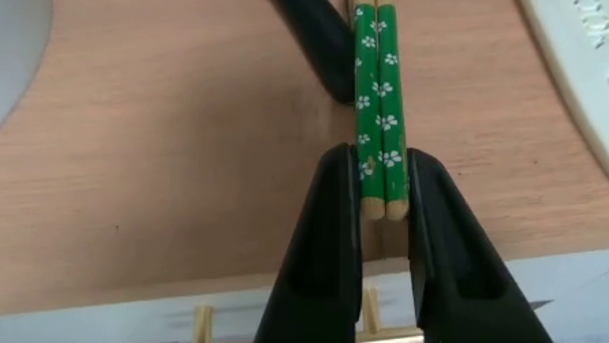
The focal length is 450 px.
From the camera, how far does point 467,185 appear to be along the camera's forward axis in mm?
173

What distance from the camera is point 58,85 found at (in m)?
0.203

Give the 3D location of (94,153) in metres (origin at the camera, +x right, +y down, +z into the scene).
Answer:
(-0.085, -0.007, 0.190)

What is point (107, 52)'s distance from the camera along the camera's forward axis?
0.694 feet

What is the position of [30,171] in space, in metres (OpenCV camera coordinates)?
(-0.108, 0.000, 0.187)

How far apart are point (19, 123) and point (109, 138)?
38 millimetres

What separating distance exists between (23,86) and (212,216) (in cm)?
9.8

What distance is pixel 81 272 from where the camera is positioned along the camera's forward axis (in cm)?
17.1

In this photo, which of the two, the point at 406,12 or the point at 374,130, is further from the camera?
the point at 406,12

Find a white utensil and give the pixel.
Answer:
(594, 52)

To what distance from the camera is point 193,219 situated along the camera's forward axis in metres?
0.176

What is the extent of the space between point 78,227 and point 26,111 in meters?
0.060

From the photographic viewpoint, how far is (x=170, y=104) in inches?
7.85

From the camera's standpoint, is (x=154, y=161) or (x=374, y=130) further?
(x=154, y=161)

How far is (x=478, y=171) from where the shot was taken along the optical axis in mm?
176

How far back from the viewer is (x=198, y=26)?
0.214 metres

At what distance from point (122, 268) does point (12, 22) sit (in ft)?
0.340
